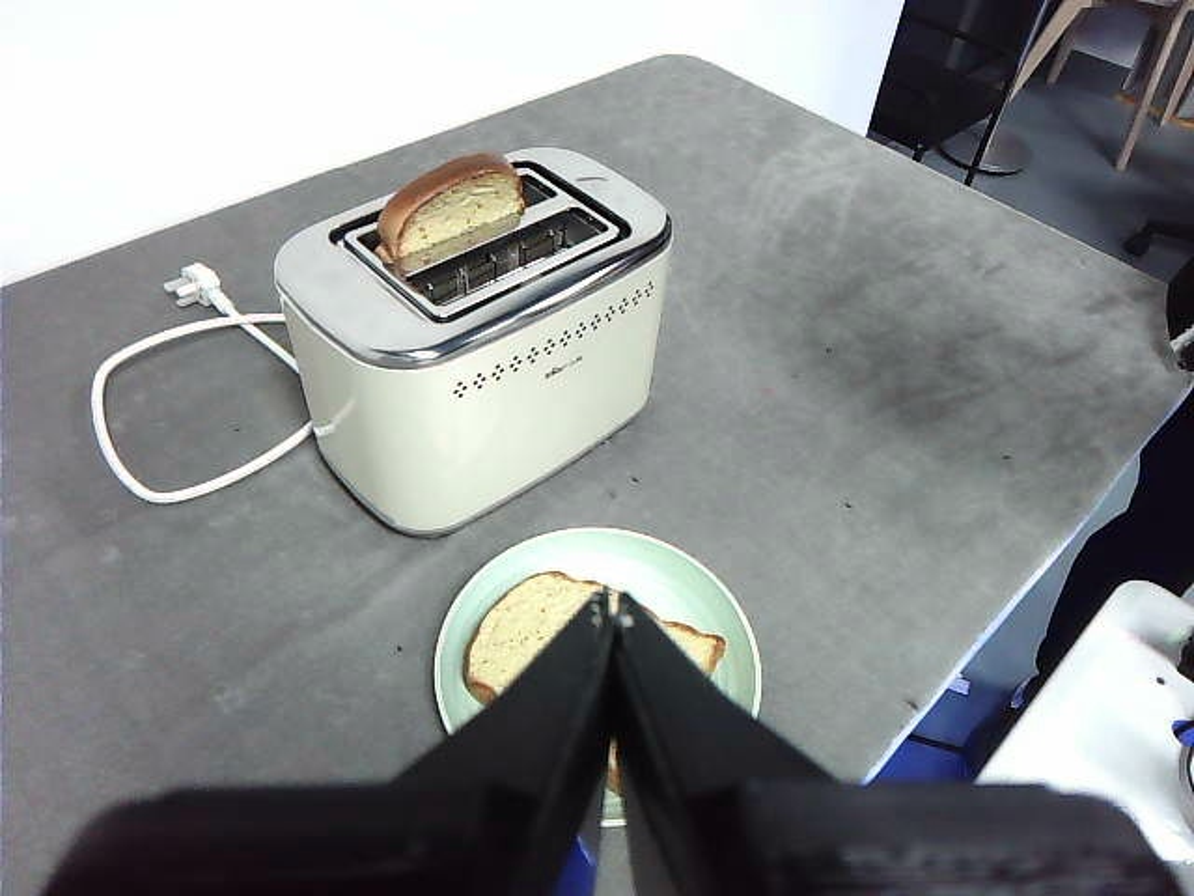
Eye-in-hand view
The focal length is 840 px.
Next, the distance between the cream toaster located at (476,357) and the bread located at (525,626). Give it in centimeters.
17.2
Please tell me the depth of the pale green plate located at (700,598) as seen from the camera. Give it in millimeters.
574
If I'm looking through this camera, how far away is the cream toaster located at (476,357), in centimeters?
48.7
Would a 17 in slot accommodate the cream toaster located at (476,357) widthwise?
yes
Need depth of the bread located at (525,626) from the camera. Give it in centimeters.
53.2
